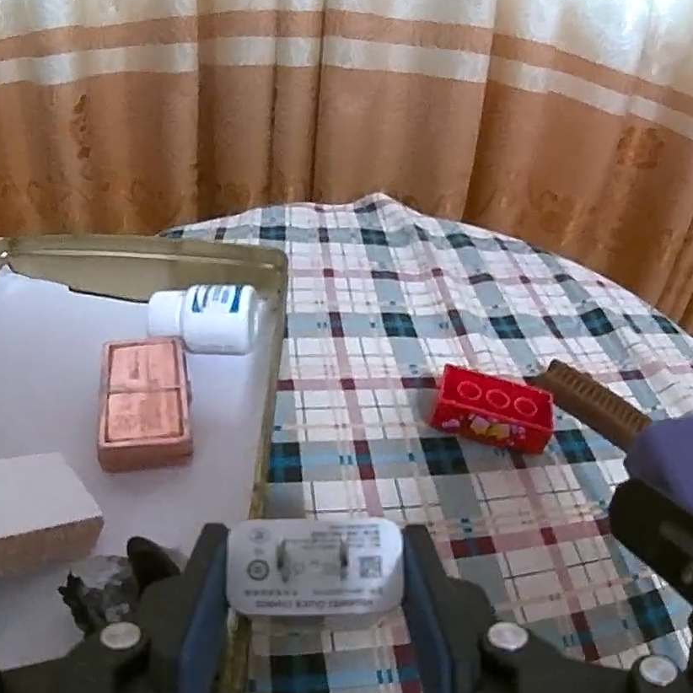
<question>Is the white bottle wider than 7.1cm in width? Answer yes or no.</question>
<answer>no</answer>
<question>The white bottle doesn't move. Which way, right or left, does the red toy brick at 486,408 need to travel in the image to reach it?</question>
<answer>left</answer>
